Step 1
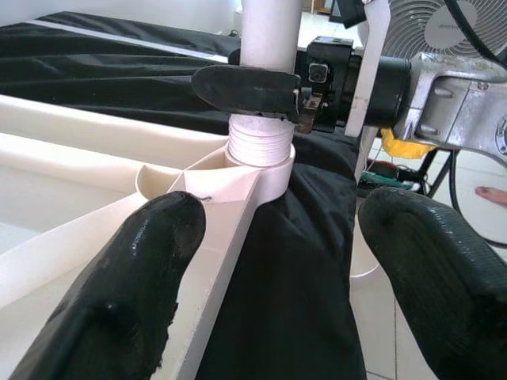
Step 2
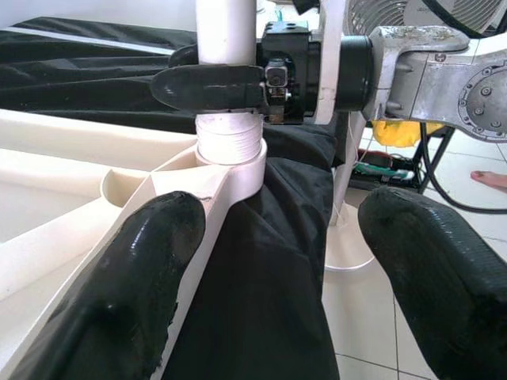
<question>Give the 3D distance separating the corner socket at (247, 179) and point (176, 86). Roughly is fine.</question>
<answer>Approx. 0.08 m</answer>
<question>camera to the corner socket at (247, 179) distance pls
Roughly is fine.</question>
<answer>Approx. 0.23 m</answer>
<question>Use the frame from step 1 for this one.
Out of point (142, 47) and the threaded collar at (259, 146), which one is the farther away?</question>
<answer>Point (142, 47)</answer>
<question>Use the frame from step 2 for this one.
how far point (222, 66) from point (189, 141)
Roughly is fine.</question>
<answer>Approx. 0.08 m</answer>
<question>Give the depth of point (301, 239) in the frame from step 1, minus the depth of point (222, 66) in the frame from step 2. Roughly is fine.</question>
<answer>0.05 m</answer>
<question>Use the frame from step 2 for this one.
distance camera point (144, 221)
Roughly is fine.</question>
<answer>Approx. 0.07 m</answer>
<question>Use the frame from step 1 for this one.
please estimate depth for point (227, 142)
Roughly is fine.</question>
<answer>Approx. 0.24 m</answer>
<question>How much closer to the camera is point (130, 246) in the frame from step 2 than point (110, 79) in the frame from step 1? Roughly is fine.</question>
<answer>0.27 m</answer>
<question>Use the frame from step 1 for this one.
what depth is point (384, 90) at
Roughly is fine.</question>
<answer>Approx. 0.18 m</answer>
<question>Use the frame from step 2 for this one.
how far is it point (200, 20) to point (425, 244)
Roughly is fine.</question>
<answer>Approx. 0.16 m</answer>
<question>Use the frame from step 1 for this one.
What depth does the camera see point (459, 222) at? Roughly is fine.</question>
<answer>Approx. 0.07 m</answer>
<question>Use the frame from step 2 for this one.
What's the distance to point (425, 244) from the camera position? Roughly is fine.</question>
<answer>Approx. 0.07 m</answer>
